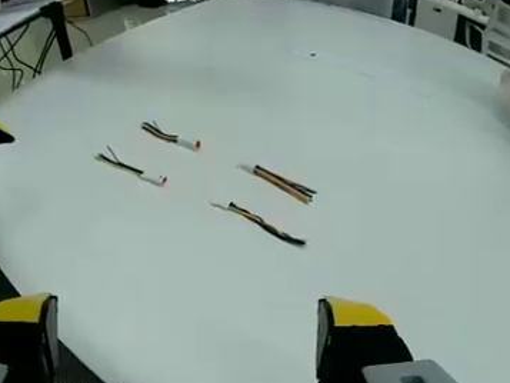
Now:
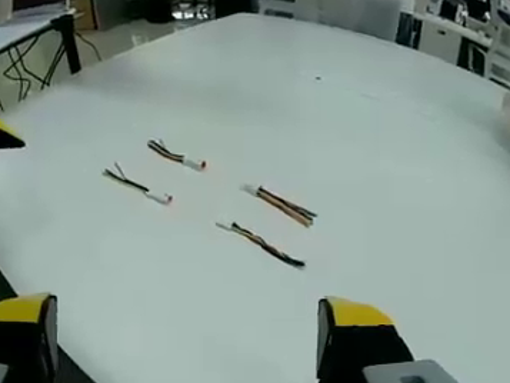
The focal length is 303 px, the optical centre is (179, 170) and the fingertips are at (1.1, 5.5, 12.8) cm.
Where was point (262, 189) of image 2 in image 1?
[258, 167]
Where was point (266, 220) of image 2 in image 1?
[264, 199]
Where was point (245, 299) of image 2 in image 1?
[243, 280]
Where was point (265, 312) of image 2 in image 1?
[264, 293]
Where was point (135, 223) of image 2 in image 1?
[129, 207]
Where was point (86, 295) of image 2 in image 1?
[82, 283]
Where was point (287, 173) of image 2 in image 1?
[282, 151]
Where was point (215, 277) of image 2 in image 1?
[212, 259]
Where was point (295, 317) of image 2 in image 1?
[295, 298]
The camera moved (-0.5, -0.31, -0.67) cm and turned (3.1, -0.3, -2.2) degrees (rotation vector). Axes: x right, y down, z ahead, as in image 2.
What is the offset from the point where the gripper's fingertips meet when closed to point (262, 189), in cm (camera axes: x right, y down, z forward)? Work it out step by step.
Same point in image 1: (258, 167)
Lens distortion: small
Corrected for the turn = (258, 167) rotated by (-3.1, 0.3, 2.2) degrees = (260, 186)
Parallax in y = 186 − 189 = -3 px, too small to triangulate
Depth by eye ≈ 31.4 cm
Right of the camera ≈ 8.9 cm
Down from the camera ≈ 2.1 cm
From the fingertips = (right, down, depth) − fingertips = (8.9, 2.1, 31.4) − (1.1, 5.5, 12.8) = (7.8, -3.4, 18.6) cm
Would closing now pinch that exact spot? no
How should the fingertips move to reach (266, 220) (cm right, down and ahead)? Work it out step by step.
Same point in image 1: (264, 199)
Lens distortion: small
Corrected for the turn = (264, 199) rotated by (-3.1, 0.3, 2.2) degrees = (265, 219)
Parallax in x = 265 − 266 = -1 px, too small to triangulate
Depth by eye ≈ 28.1 cm
Right of the camera ≈ 8.4 cm
Down from the camera ≈ 4.9 cm
From the fingertips = (right, down, depth) − fingertips = (8.4, 4.9, 28.1) − (1.1, 5.5, 12.8) = (7.3, -0.6, 15.3) cm
Would closing now pinch that exact spot? no
